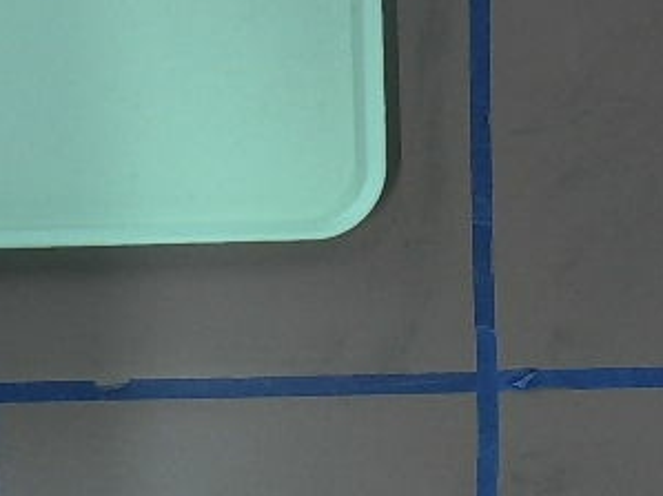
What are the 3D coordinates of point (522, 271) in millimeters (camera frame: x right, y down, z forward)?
(92, 11, 496)

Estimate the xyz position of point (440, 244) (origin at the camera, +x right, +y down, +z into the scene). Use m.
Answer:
(0.052, -0.001, 0.498)

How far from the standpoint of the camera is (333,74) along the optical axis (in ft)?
1.65

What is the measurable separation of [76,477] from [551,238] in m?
0.26

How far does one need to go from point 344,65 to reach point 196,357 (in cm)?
15.7

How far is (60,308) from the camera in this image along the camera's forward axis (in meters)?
0.50

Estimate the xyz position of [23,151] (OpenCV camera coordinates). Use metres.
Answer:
(-0.147, -0.045, 0.504)

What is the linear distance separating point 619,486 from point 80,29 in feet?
1.11

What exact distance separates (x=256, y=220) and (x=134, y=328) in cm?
7.9

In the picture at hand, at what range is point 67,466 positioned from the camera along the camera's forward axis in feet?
1.64

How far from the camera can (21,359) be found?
0.50 metres

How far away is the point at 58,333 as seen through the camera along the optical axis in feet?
1.64

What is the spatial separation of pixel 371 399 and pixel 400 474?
40 mm

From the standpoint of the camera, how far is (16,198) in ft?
1.65

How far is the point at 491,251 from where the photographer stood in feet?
1.63

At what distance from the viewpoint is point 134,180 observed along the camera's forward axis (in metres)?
0.50

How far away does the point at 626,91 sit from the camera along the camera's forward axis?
49.8 cm

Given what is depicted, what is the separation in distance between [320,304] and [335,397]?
0.05m
